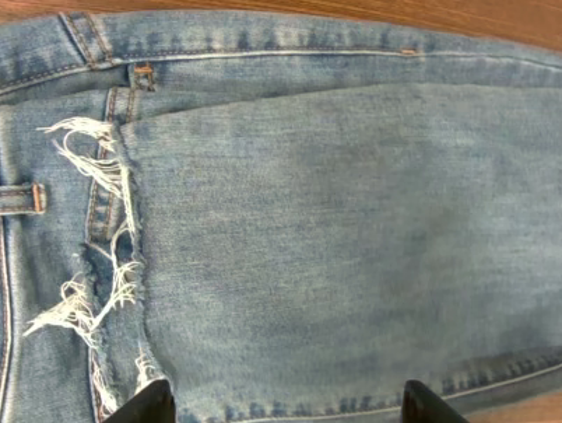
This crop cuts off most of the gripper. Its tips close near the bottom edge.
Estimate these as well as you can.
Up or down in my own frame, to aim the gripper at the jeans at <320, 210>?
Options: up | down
down
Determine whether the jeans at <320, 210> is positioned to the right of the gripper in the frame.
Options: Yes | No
Yes
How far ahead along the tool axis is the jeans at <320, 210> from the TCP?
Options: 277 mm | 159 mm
159 mm
